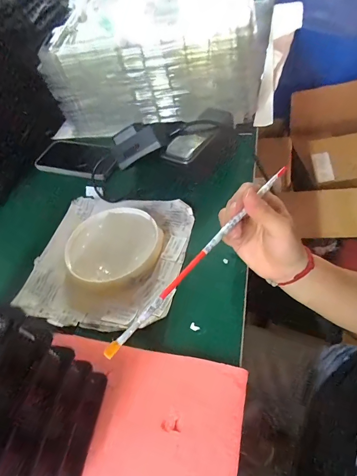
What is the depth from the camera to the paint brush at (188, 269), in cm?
28.5
